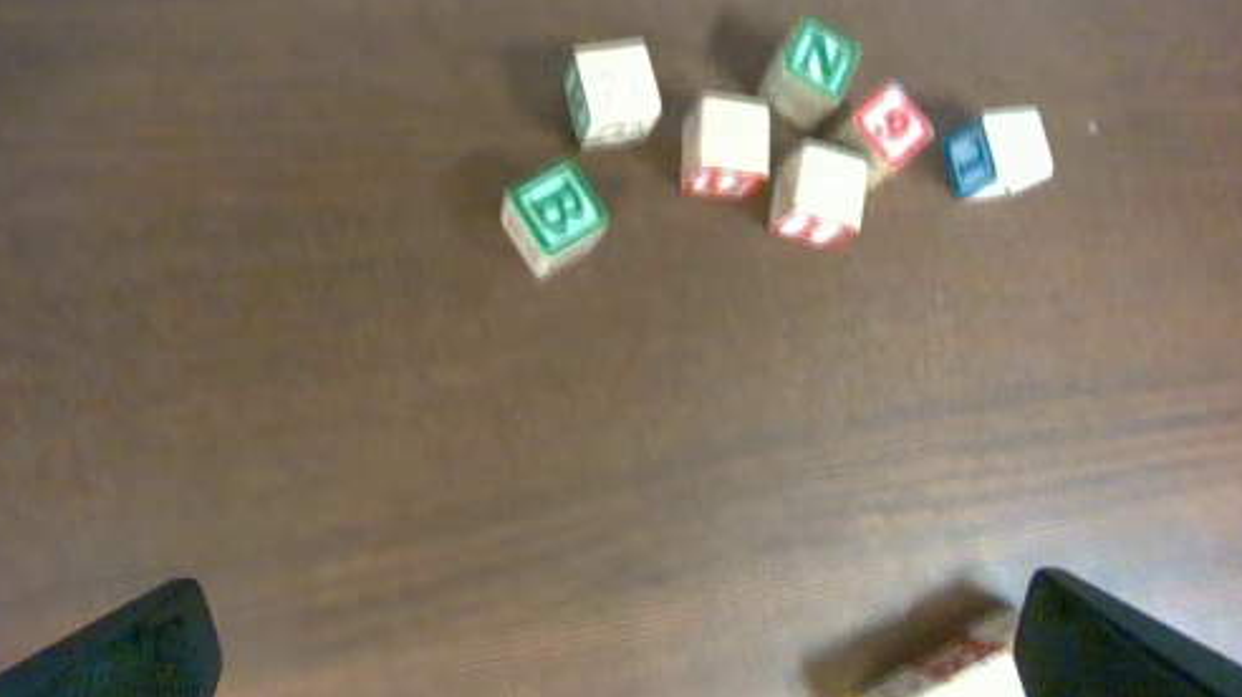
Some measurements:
open gripper how much for the pale block at pixel (612, 92)? Reply in plain English. -> Approximately 3.6 cm.
Depth to the pale block at pixel (612, 92), please. Reply in plain English. -> Approximately 33.0 cm.
